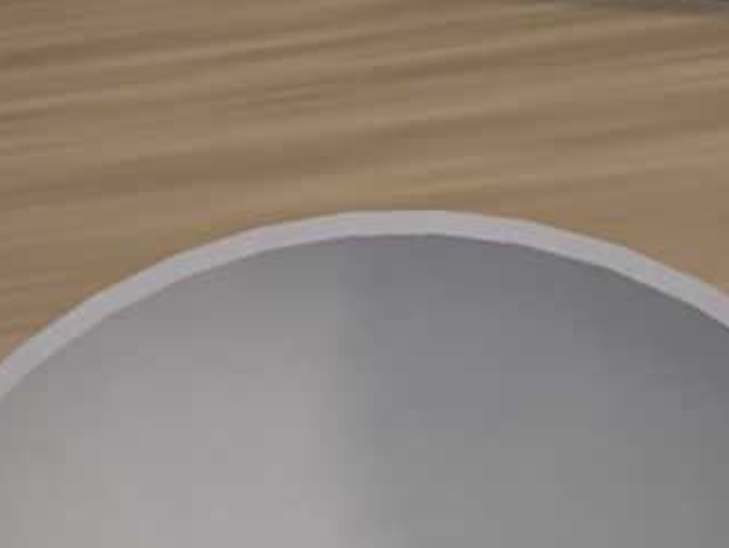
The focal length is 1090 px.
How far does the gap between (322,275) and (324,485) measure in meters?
0.03

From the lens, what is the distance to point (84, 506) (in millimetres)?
117

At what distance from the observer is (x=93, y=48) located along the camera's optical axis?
0.561ft

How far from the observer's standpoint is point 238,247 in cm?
11.6

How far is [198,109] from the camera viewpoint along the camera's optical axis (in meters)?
0.16

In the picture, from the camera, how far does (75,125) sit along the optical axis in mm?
163

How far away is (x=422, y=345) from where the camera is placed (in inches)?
4.88

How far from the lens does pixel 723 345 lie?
0.11 metres

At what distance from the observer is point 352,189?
155 mm

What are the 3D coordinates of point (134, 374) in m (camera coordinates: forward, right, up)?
(0.118, -0.025, -0.011)

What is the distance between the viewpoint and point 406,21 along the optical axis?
0.561 ft

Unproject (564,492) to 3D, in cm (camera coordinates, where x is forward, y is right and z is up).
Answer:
(12.3, 2.2, -2.5)

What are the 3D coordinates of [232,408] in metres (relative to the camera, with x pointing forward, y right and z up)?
(0.124, -0.015, -0.015)
